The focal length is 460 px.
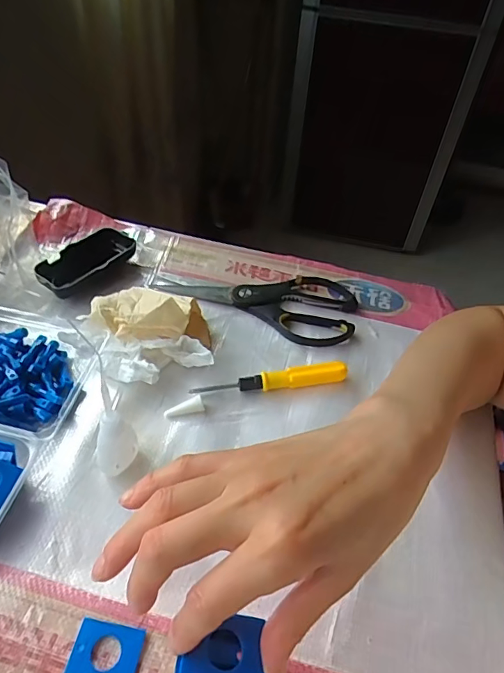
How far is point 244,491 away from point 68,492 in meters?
0.205

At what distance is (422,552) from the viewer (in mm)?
340

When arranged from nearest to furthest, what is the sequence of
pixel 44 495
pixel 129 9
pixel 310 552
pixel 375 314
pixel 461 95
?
pixel 310 552 < pixel 44 495 < pixel 375 314 < pixel 129 9 < pixel 461 95

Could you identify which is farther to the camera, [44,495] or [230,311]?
[230,311]

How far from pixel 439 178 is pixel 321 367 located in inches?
98.16

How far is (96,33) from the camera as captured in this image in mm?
1119

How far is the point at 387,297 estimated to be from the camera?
53.9cm

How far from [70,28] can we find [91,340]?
3.305ft

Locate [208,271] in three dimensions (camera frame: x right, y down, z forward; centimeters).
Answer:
(-5.1, -7.7, 54.7)

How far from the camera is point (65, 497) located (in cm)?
35.2

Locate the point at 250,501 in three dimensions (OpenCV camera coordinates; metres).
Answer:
(-0.001, 0.073, 0.206)

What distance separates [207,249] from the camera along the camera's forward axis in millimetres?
577

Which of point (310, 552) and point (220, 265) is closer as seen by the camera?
point (310, 552)

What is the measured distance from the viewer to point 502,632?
310 millimetres

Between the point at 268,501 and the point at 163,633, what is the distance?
162mm

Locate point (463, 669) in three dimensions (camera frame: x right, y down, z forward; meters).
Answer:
(0.134, 0.211, 0.294)

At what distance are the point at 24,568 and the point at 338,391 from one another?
0.287 metres

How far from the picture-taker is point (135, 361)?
1.354ft

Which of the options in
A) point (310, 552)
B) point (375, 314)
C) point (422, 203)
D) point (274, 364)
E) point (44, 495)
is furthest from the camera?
point (422, 203)

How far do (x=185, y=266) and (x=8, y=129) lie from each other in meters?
0.987

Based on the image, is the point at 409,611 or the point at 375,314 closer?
the point at 409,611

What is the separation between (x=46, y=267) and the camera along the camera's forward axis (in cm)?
50.3

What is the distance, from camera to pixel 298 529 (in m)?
0.196
